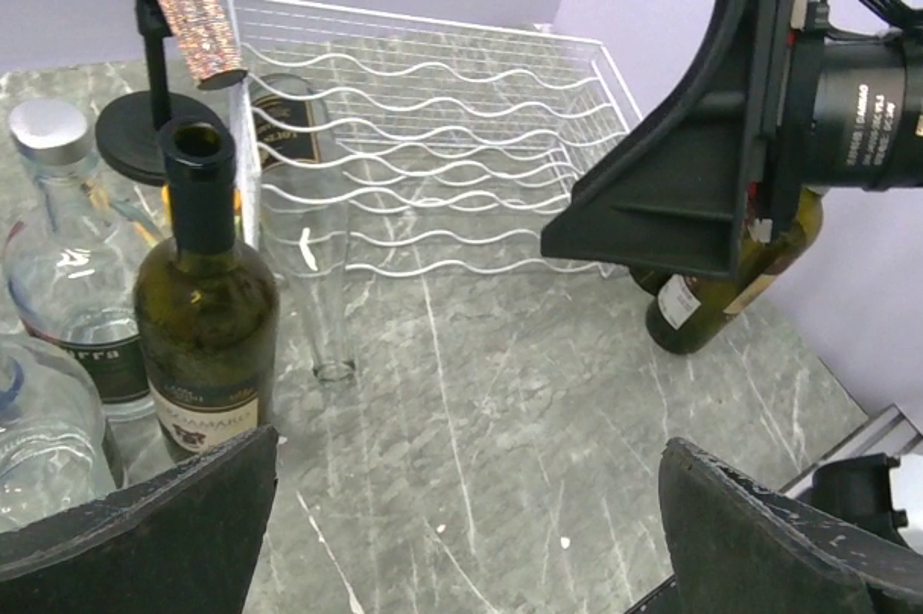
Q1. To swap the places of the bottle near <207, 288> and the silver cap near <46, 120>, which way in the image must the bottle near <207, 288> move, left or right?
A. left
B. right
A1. A.

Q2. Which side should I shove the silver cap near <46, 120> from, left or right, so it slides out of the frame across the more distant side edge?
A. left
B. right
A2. A.

